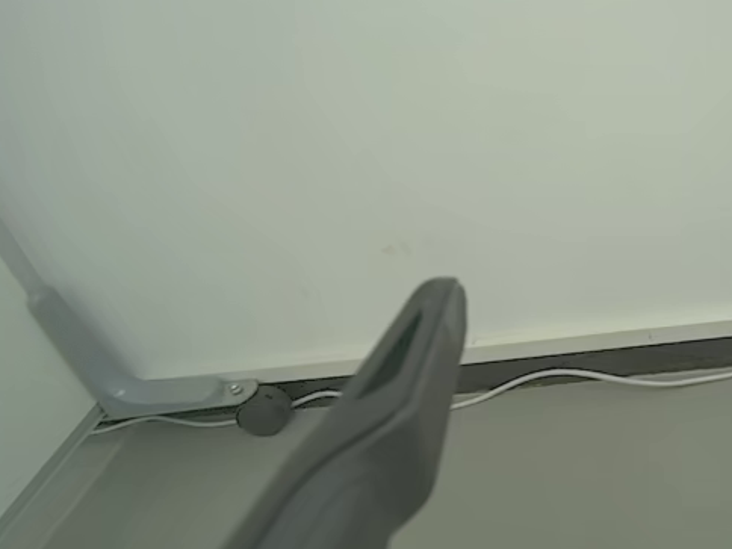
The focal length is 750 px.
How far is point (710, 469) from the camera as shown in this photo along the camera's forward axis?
617mm

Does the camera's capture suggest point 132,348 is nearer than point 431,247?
No

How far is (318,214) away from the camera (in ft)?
2.54

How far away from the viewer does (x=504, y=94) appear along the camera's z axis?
64.0cm

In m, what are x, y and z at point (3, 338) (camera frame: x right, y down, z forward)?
(-0.349, 0.061, 0.872)

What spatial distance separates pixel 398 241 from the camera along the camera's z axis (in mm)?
764

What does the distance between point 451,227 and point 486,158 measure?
0.09m

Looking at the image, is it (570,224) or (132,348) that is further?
(132,348)

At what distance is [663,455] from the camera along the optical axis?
65.3 cm

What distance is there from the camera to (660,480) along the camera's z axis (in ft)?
2.08

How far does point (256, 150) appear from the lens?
75.3cm

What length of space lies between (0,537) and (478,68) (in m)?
0.64

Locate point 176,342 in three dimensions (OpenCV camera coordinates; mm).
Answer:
(-203, 75, 935)

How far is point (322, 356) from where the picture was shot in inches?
34.76

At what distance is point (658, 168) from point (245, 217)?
41.0 cm

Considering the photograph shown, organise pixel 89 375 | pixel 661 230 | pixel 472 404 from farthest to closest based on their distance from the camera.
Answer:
pixel 89 375 > pixel 472 404 > pixel 661 230

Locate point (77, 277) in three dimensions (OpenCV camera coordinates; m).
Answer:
(-0.296, 0.001, 0.913)

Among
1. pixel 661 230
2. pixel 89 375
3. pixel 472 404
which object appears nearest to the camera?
pixel 661 230

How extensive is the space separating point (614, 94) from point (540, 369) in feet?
1.03

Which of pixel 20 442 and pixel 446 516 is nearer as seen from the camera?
pixel 446 516

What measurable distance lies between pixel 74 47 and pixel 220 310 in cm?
29.7

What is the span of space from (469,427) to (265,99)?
0.38 metres

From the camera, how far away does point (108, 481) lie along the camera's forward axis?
0.94m
